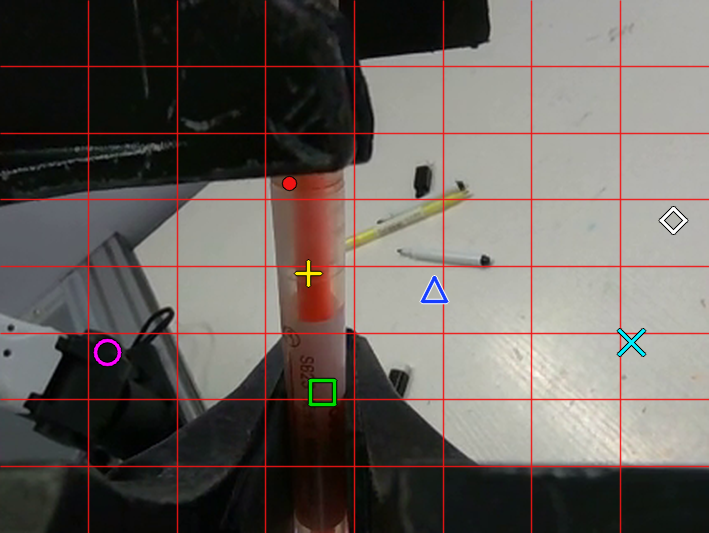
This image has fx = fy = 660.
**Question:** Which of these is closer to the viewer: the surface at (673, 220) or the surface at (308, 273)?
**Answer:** Pretty sure it's the surface at (308, 273).

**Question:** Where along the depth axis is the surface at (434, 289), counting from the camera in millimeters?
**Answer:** The camera is 560 mm from the surface at (434, 289).

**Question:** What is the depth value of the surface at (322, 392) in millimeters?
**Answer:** Somewhere near 106 mm.

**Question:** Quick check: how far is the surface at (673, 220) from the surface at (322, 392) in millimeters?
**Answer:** It comes to 464 mm.

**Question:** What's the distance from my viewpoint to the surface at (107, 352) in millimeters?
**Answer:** It's 525 mm away.

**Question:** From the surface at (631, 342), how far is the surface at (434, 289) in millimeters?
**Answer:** I get 165 mm.

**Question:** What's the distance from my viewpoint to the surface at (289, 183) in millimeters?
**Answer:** The depth is 89 mm.

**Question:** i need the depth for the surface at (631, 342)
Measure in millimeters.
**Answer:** Roughly 461 mm from the viewpoint.

